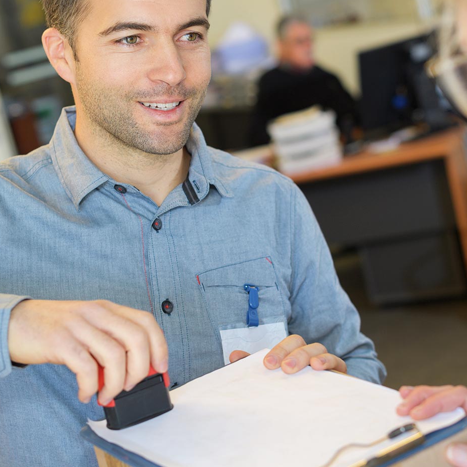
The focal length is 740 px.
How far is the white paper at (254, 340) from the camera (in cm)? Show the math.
Endpoints: (221, 344), (288, 334)
Real size ≈ 11.7 cm
Apparent size = √((288 - 221)² + (344 - 334)²) = 68 px
Distance from the camera = focal length × real size / apparent size = 740 × 11.7 / 68 = 127.3 cm
